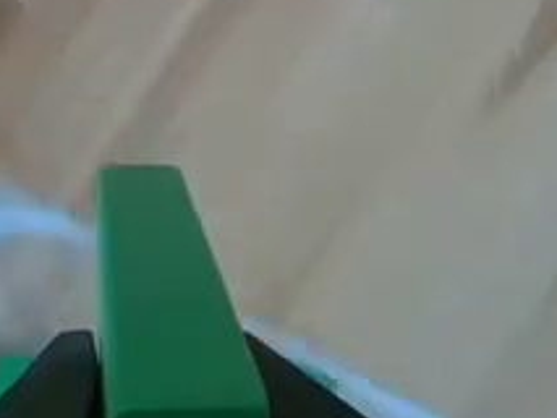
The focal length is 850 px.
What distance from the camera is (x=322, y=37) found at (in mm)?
278

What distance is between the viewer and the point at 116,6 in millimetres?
244

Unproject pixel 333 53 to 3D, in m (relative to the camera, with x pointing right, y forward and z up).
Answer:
(0.016, 0.281, 0.049)

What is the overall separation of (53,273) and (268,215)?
2.92 inches

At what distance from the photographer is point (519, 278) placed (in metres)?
0.343

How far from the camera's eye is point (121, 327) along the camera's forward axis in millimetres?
89

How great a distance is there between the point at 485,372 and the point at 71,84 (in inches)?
7.84

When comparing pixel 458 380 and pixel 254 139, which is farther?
pixel 458 380

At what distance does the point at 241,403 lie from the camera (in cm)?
7.6

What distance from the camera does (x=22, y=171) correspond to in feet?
0.801

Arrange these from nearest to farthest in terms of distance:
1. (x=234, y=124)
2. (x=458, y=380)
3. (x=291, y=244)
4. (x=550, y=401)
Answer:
(x=234, y=124)
(x=291, y=244)
(x=458, y=380)
(x=550, y=401)

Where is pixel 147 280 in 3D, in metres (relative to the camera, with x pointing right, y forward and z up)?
(-0.016, 0.102, -0.009)

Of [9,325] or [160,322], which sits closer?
[160,322]

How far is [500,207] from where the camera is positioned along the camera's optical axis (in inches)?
12.94

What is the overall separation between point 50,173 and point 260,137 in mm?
69

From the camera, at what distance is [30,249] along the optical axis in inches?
9.84

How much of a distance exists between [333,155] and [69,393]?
21.5cm
